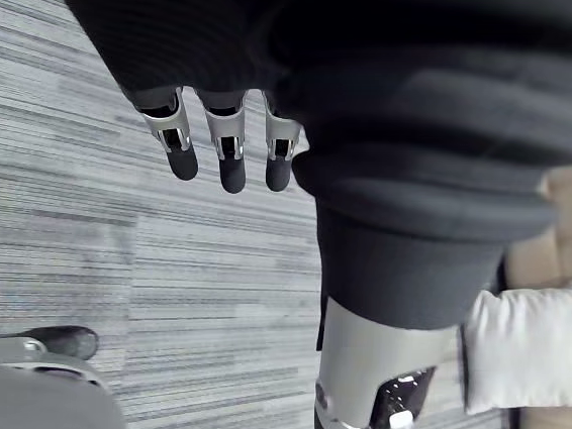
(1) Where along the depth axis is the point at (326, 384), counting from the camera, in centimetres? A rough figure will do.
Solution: ~8 centimetres
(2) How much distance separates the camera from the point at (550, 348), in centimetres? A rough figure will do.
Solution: ~90 centimetres
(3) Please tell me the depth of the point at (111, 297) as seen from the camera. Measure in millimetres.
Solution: ~533 millimetres
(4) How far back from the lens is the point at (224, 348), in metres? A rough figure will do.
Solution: ~0.62 metres
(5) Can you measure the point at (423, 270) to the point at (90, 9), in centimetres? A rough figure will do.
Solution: ~9 centimetres
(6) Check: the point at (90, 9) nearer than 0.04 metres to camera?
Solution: nope
